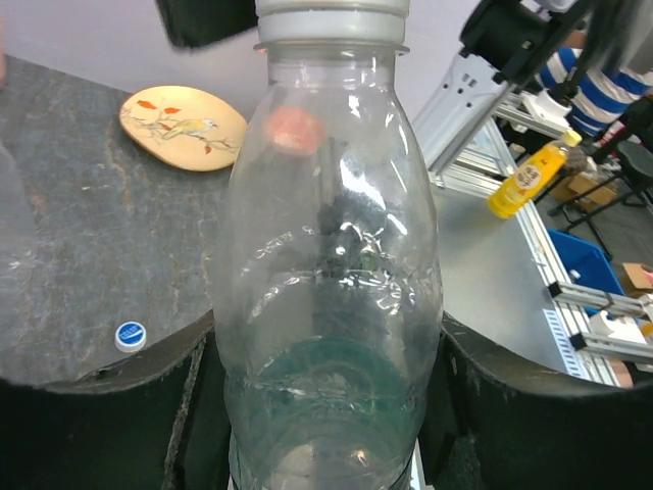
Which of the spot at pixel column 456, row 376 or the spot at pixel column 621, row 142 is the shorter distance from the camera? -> spot at pixel column 456, row 376
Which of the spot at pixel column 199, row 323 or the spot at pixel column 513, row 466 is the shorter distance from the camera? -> spot at pixel column 513, row 466
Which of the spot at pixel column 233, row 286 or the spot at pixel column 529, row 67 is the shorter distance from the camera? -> spot at pixel column 233, row 286
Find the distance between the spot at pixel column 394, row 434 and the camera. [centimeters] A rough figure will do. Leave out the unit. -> 9
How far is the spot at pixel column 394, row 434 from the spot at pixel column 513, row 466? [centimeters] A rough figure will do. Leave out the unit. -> 3
